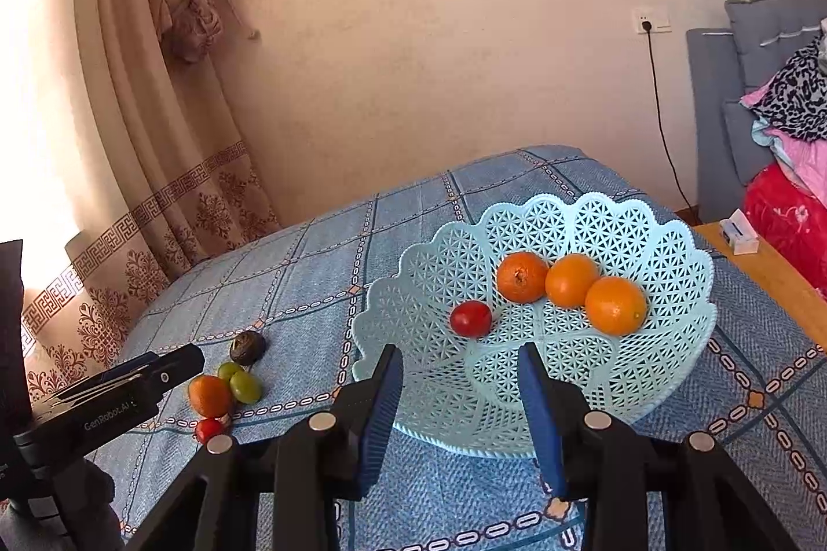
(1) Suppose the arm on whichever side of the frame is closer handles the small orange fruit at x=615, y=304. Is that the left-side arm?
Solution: no
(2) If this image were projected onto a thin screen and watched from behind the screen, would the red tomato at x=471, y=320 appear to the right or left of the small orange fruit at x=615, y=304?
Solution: right
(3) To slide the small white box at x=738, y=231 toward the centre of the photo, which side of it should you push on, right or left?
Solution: right
